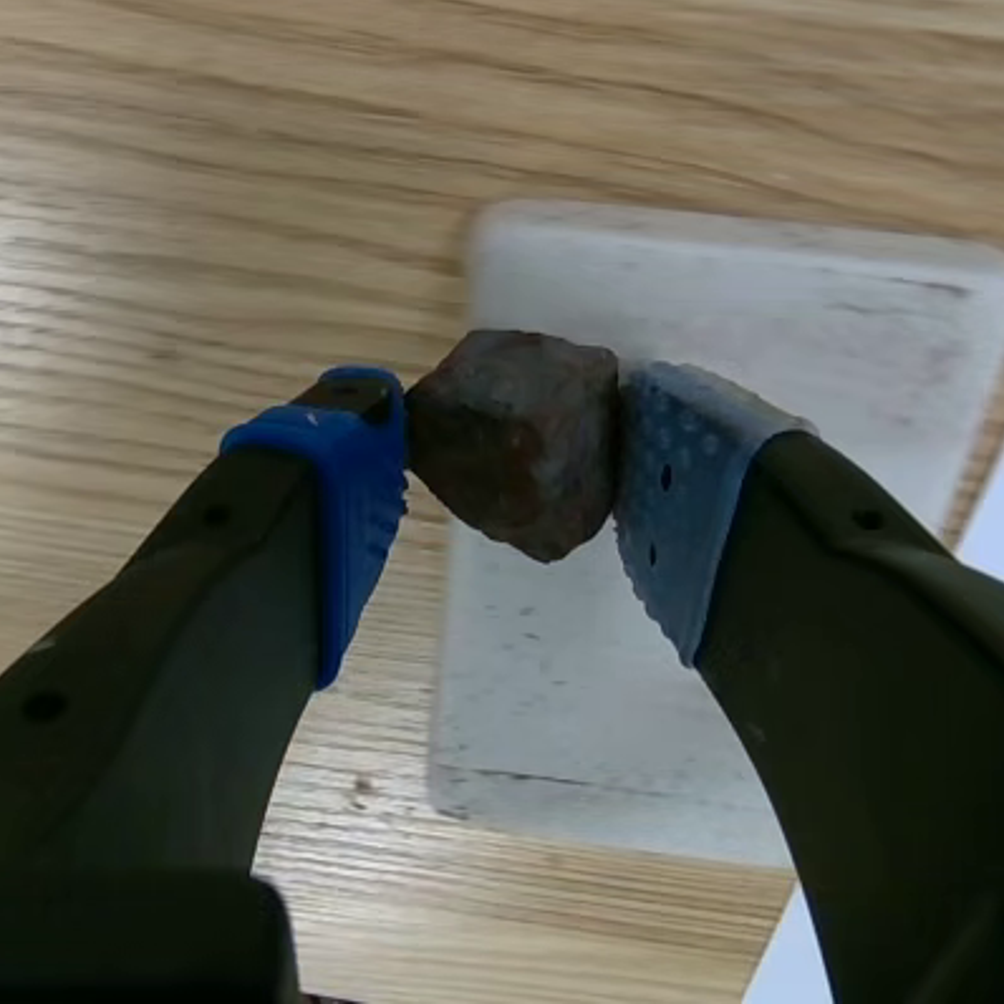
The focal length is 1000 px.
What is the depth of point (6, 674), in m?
0.08
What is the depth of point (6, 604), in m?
0.16
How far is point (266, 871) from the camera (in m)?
0.19
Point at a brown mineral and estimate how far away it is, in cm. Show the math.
Position in the image: (510, 422)
Edges: (512, 331), (512, 543)
Size in pixels = 543 − 331 = 212 px
Actual size ≈ 2.8 cm
Depth = focal length × actual size ÷ size in pixels = 1000 × 2.8 ÷ 212 = 13.2 cm
